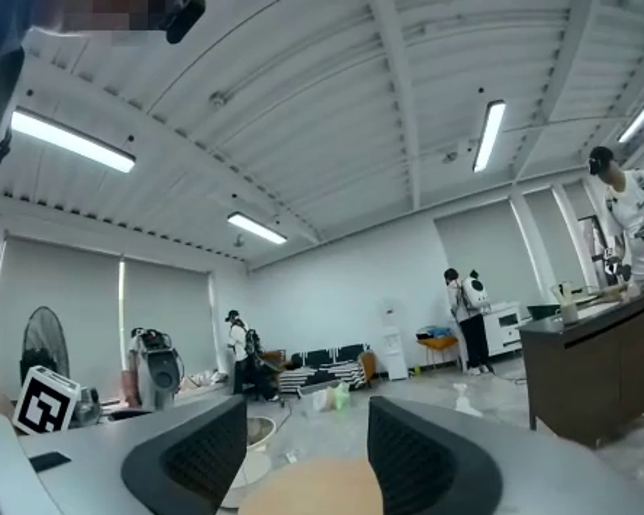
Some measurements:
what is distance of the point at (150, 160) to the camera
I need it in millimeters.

Approx. 1789 mm

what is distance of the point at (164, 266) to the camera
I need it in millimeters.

Approx. 3221 mm

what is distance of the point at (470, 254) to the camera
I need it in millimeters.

Approx. 3410 mm

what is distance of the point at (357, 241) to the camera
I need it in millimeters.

Approx. 4127 mm

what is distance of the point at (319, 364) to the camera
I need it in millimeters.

Approx. 3683 mm

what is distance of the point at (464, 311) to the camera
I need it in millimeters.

Approx. 2516 mm

